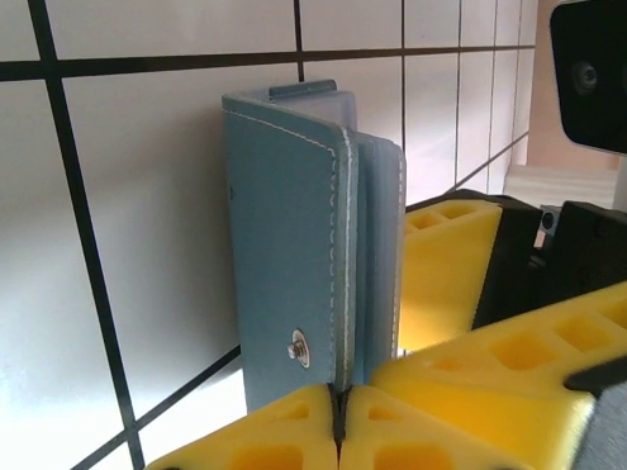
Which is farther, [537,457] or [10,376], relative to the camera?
[10,376]

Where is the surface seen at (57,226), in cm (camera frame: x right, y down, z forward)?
(-6.1, -0.2, 12.0)

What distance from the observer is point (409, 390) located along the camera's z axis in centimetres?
9.2

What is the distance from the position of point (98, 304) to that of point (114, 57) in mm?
63

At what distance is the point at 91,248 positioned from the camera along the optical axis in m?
0.13

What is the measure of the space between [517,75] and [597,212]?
1.390ft

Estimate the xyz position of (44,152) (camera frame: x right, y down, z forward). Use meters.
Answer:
(-0.061, -0.019, 0.115)

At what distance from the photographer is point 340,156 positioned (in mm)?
77

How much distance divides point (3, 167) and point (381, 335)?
8.7 cm

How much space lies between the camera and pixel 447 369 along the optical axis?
0.306ft

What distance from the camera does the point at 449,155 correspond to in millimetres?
358

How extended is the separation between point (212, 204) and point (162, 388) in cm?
5.9

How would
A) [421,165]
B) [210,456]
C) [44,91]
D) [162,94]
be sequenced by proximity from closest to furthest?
[210,456] < [44,91] < [162,94] < [421,165]

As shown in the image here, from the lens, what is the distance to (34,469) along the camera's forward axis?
4.87 inches

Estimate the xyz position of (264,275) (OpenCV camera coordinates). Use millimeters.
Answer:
(-12, 10, 122)

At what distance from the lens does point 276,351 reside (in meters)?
0.12

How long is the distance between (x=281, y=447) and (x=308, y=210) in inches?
1.57

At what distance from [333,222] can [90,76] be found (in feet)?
0.26

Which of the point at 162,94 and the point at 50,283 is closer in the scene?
the point at 50,283

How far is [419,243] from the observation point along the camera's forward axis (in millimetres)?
150

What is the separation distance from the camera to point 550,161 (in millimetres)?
645

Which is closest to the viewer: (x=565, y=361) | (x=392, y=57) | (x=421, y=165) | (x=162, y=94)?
(x=565, y=361)

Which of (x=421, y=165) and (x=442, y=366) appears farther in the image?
(x=421, y=165)
